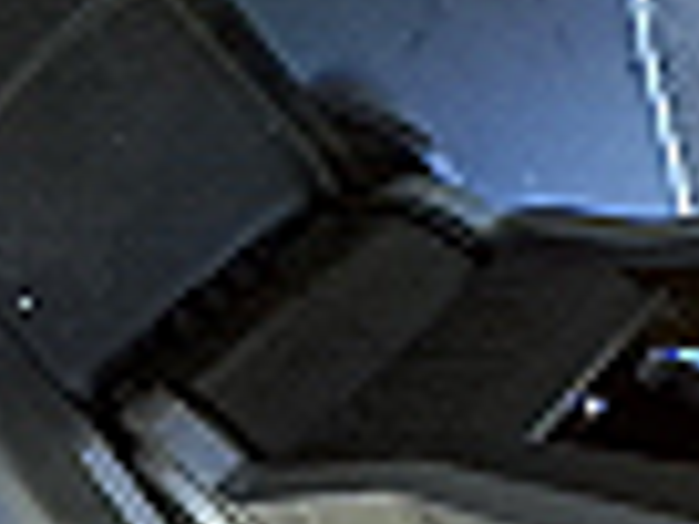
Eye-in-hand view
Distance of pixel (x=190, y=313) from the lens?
roughly 44.7 centimetres

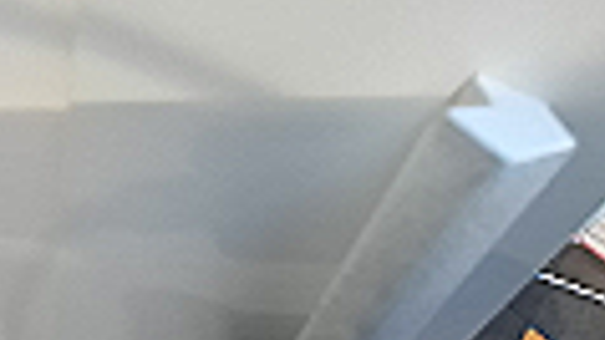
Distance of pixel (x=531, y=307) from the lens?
roughly 189.1 centimetres

